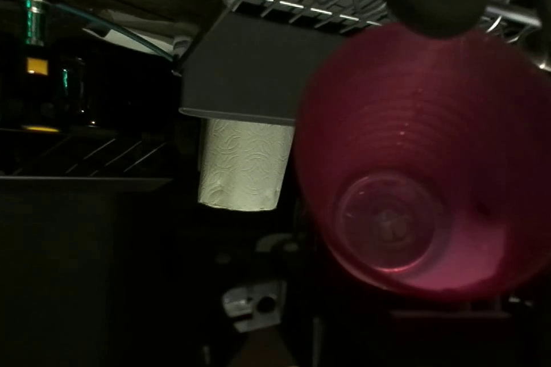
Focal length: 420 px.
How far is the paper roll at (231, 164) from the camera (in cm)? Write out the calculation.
Actual span ~ 13.1 cm
Edges: (201, 162), (285, 170)
Span in pixels = sqrt((285 - 201)**2 + (170 - 162)**2) = 84 px
Distance from the camera = focal length * actual span / span in pixels = 420 * 13.1 / 84 = 65.5 cm
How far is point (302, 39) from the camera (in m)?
0.470
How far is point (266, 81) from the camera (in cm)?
45.1
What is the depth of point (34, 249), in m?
1.370
